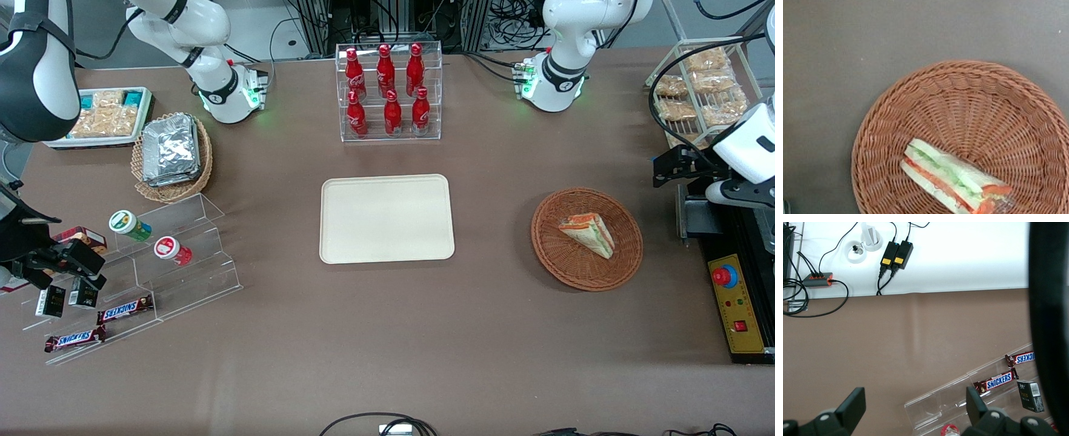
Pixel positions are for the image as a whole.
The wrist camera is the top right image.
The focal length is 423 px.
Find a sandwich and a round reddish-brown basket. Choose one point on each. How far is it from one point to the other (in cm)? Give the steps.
Sandwich: at (953, 184), depth ≈ 49.9 cm
Round reddish-brown basket: at (1030, 115), depth ≈ 55.7 cm
Difference in the image plane ≈ 13.2 cm
Depth difference = 55.7 - 49.9 = 5.8 cm
Distance = sqrt(difference in the image plane^2 + depth difference^2) = sqrt(13.2^2 + 5.8^2) = 14.4 cm
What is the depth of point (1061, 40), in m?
0.558
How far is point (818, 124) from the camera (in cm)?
58.8
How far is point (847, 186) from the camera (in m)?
0.608
